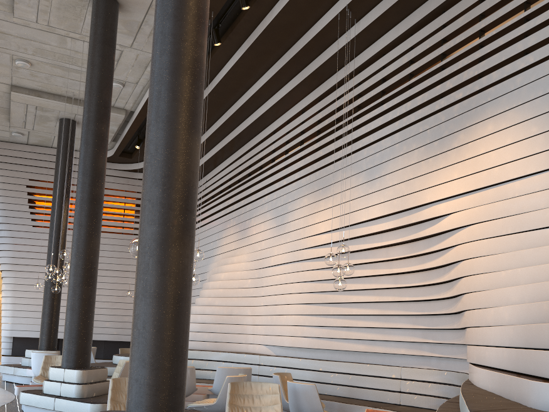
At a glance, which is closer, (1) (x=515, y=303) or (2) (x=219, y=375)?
(1) (x=515, y=303)

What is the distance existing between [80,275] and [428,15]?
18.3ft

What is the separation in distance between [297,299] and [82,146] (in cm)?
406

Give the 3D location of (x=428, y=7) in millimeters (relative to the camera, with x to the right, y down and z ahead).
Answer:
(1873, -2386, 7021)

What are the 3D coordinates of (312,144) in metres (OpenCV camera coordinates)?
(0.65, -1.03, 9.58)

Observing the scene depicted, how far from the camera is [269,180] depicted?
35.1 ft

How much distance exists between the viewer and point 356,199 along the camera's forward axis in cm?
788

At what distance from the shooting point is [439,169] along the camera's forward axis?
6452mm

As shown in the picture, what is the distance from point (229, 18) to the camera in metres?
8.93

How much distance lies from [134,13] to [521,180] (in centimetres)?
624

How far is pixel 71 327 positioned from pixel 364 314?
408 cm

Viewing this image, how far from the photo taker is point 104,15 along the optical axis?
27.3 ft

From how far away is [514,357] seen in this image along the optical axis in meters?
3.98

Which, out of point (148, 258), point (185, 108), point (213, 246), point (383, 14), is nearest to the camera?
point (148, 258)

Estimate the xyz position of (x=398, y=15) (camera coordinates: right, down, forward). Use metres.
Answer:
(1.60, -2.42, 7.42)

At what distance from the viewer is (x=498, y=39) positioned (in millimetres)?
5931

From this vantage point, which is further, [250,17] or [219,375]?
[250,17]

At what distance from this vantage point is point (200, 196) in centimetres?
1504

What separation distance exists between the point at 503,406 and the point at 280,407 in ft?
9.44

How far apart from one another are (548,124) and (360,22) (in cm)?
346

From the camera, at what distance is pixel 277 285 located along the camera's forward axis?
32.4ft

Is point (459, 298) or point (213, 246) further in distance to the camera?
point (213, 246)

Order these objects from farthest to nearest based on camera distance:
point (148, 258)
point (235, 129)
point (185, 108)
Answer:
1. point (235, 129)
2. point (185, 108)
3. point (148, 258)
